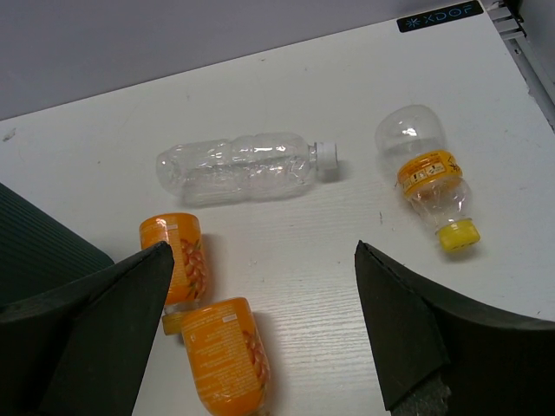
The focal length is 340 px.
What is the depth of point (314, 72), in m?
0.49
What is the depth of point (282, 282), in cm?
35.5
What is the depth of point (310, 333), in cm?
32.2
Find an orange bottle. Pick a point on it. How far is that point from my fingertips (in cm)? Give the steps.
Where the fingertips would meet: at (263, 251), depth ≈ 14.9 cm
Orange bottle: at (228, 360), depth ≈ 26.8 cm
Ahead = object depth - fingertip depth = 26.8 - 14.9 = 11.9 cm
Right of the fingertips ≈ -3.3 cm
Down from the fingertips ≈ 10.0 cm
Straight-line distance = √(ahead² + right² + down²) = √(11.9² + (-3.3)² + 10.0²) = 15.9 cm
